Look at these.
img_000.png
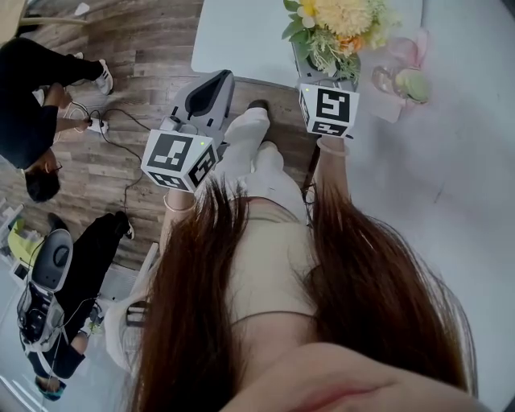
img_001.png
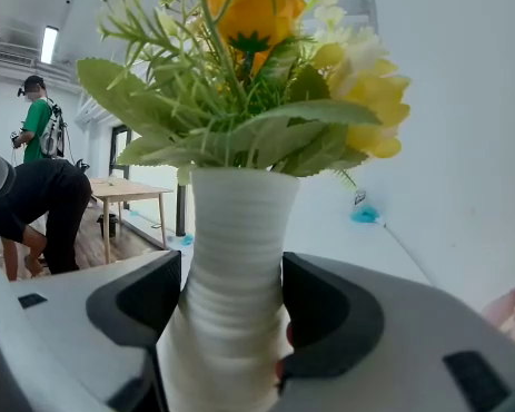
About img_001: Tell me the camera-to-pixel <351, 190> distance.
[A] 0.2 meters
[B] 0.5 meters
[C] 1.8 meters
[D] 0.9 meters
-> [D]
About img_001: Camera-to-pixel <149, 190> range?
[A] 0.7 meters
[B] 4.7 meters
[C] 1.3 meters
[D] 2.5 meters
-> [C]
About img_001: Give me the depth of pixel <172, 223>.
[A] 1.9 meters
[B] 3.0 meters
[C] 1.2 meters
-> [A]
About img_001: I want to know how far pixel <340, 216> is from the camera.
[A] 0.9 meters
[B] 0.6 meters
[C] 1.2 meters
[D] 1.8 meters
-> [A]
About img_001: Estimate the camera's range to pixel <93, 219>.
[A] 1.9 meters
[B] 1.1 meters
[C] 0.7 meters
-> [A]
